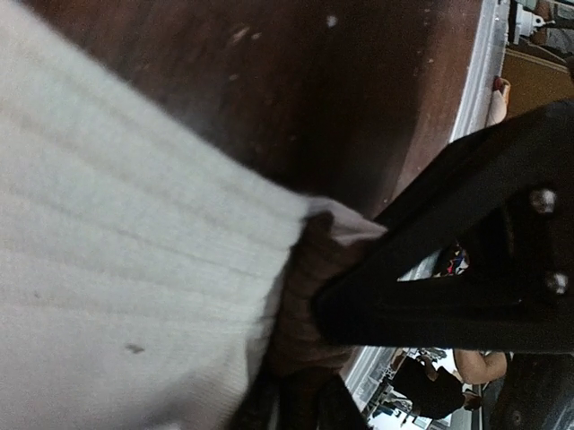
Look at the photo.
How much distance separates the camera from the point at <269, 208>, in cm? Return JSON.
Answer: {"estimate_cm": 6.6}
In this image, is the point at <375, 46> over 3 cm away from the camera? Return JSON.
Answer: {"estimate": true}
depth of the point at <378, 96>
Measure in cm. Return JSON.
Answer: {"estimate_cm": 9.0}
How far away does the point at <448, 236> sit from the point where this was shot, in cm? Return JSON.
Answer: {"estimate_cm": 6.3}
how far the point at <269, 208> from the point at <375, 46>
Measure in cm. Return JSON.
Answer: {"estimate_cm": 5.8}
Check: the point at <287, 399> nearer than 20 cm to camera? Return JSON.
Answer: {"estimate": true}
